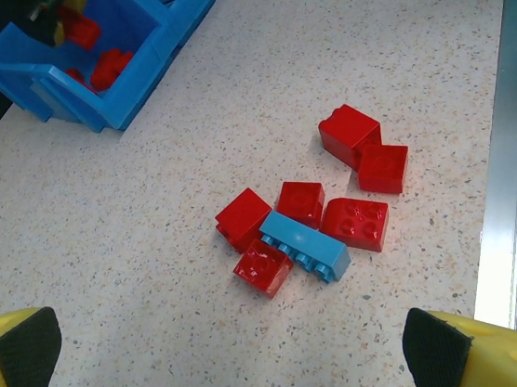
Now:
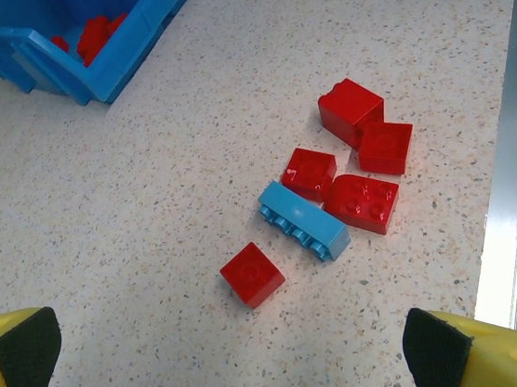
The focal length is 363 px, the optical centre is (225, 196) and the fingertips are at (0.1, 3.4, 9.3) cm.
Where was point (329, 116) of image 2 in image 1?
[329, 139]
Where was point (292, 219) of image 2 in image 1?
[294, 244]
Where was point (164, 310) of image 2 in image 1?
[176, 327]
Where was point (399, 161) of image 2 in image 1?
[396, 181]
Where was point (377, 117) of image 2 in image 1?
[375, 140]
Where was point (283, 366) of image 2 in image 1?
[291, 379]
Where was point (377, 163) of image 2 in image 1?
[375, 183]
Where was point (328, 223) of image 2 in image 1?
[329, 244]
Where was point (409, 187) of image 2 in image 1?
[407, 205]
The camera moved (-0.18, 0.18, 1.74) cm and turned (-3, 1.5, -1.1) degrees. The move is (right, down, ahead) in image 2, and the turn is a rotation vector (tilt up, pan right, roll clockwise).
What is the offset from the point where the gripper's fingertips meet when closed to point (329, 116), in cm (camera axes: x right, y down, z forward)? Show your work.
Match in image 1: (329, 139)
Lens distortion: small
Corrected for the turn = (329, 139) rotated by (3, -1.5, 1.1) degrees = (321, 122)
Shift in x = 321 - 329 = -8 px, too small to triangulate
Depth ≈ 28.7 cm
Right of the camera = (x - centre x) * depth / focal length = (329 - 225) * 28.7 / 363 = 8.2 cm
Down from the camera = (y - centre y) * depth / focal length = (116 - 196) * 28.7 / 363 = -6.3 cm
Offset = (right, down, depth) - fingertips = (8.2, -6.3, 28.7) - (0.1, 3.4, 9.3) = (8.1, -9.7, 19.4) cm
Between the fingers? no
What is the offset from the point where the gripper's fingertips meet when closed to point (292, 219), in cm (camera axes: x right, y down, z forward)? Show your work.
Match in image 1: (294, 244)
Lens distortion: small
Corrected for the turn = (294, 244) rotated by (3, -1.5, 1.1) degrees = (283, 226)
Shift in x = 283 - 292 = -9 px, too small to triangulate
Depth ≈ 24.7 cm
Right of the camera = (x - centre x) * depth / focal length = (292 - 225) * 24.7 / 363 = 4.6 cm
Down from the camera = (y - centre y) * depth / focal length = (219 - 196) * 24.7 / 363 = 1.6 cm
Offset = (right, down, depth) - fingertips = (4.6, 1.6, 24.7) - (0.1, 3.4, 9.3) = (4.5, -1.8, 15.4) cm
Between the fingers? no
